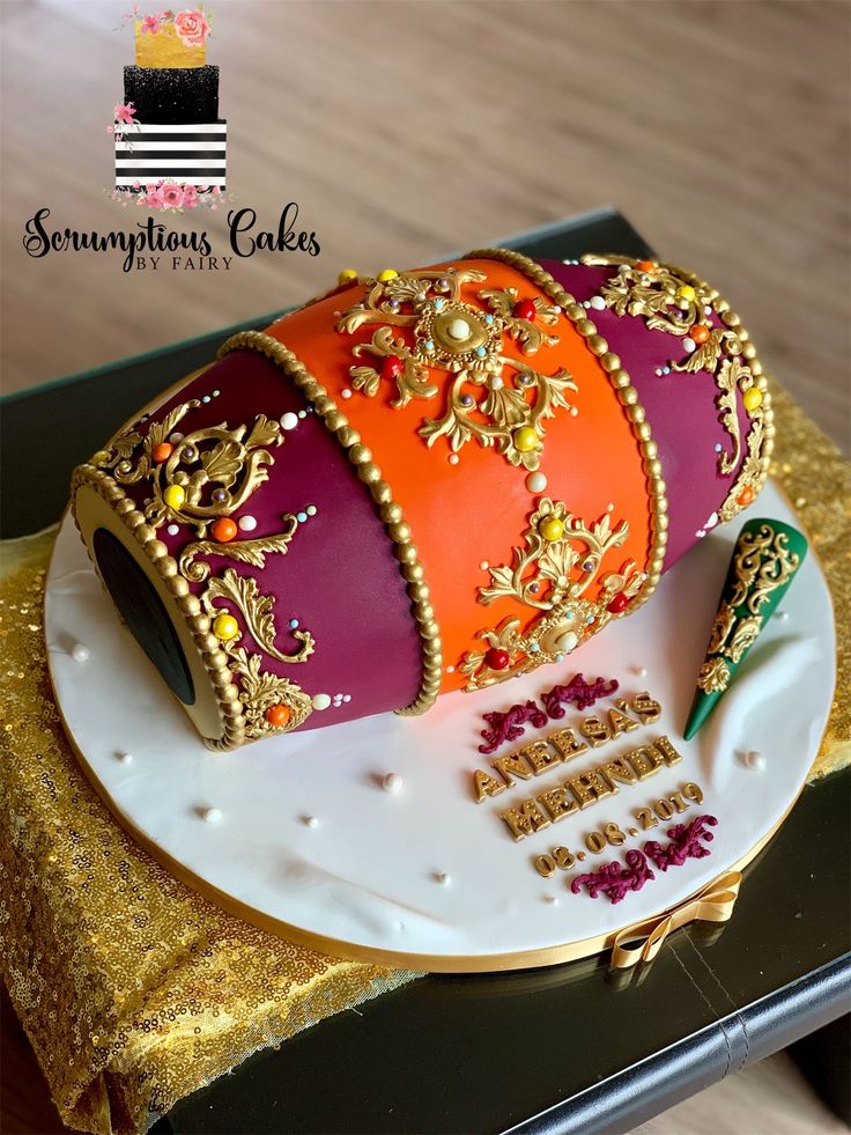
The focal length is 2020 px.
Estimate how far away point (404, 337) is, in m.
0.952
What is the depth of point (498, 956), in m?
0.951
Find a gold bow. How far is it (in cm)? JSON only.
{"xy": [674, 919], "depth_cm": 98.3}
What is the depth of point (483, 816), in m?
0.996
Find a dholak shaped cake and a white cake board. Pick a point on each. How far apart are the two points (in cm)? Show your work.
Dholak shaped cake: at (424, 487), depth ≈ 92.7 cm
White cake board: at (433, 761), depth ≈ 101.4 cm
Difference across the image ≈ 13.4 cm
Depth difference = 101.4 - 92.7 = 8.7 cm
Distance = sqrt(difference across the image^2 + depth difference^2) = sqrt(13.4^2 + 8.7^2) = 16.0 cm
